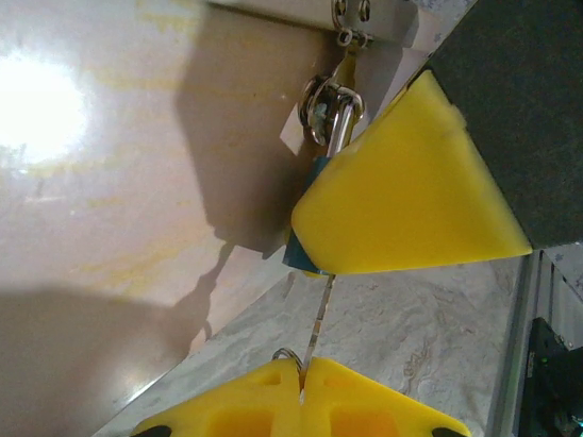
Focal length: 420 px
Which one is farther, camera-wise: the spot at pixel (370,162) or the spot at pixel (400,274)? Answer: The spot at pixel (400,274)
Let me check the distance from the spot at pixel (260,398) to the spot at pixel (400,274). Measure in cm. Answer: 32.2 centimetres
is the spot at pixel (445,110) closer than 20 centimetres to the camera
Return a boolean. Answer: True
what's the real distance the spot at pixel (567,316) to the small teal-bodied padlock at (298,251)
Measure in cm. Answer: 65.1 centimetres
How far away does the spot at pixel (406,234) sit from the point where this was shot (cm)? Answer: 8.1 centimetres
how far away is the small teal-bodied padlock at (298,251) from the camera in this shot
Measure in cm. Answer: 9.7 centimetres
